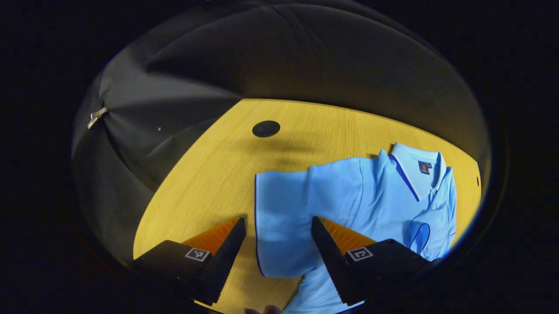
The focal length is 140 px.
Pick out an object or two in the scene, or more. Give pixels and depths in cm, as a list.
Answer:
- shirt [349, 205]: 15.0 cm

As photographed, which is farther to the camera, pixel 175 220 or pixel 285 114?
pixel 285 114

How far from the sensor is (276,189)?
0.177 meters

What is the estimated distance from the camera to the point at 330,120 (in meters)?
0.254

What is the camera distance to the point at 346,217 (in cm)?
14.0

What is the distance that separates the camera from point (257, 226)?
14.5 centimetres

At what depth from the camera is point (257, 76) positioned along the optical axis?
0.860 ft

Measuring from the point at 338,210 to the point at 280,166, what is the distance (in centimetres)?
10.6

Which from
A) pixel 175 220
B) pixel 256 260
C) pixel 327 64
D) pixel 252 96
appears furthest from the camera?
pixel 252 96

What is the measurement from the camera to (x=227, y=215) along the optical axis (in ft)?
0.495

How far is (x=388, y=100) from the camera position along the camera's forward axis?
202 millimetres

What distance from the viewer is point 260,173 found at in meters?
0.193

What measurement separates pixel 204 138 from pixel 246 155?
0.110 metres

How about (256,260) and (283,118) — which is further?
(283,118)

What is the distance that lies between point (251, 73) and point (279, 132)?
176 millimetres

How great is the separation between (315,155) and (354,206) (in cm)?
10.3

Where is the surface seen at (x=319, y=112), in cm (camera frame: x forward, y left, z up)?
(27.2, -8.7, 11.3)

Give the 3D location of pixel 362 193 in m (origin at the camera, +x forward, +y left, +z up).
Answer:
(0.156, -0.111, -0.051)
